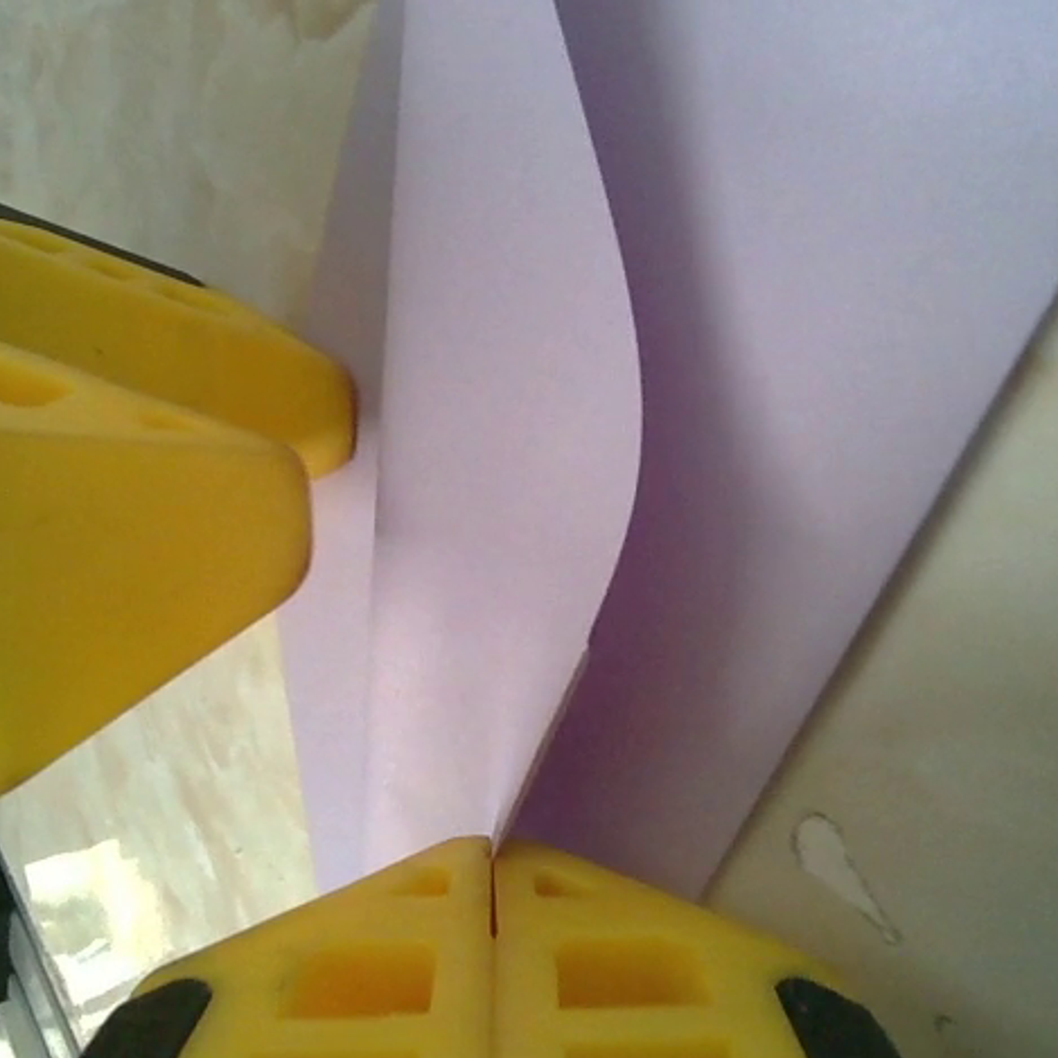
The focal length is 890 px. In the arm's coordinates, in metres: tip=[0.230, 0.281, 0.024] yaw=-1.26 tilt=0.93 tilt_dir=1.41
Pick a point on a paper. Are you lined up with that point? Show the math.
Paper: pixel (860, 192)
Going straight down, the gripper lands at: (569, 855)
Offset right in the picture ≈ 0.032 m
Offset up in the picture ≈ 0.065 m
Picture right, in the arm's axes = (cos(yaw), sin(yaw)) = (cos(-1.26), sin(-1.26)) = (0.306, -0.952)
Picture up, in the arm's axes = (-sin(yaw), cos(yaw)) = (0.952, 0.306)
Move = offset right × picture right + offset up × picture up = 0.032 × (0.306, -0.952) + 0.065 × (0.952, 0.306) = (0.072, -0.011) m
New position = tip + move = (0.230, 0.281) + (0.072, -0.011) = (0.302, 0.270) m
Length of the move = √(0.072² + (-0.011)²) = 0.073 m
Lined up (within 0.02 m)? 0.073 ≥ 0.02, so no
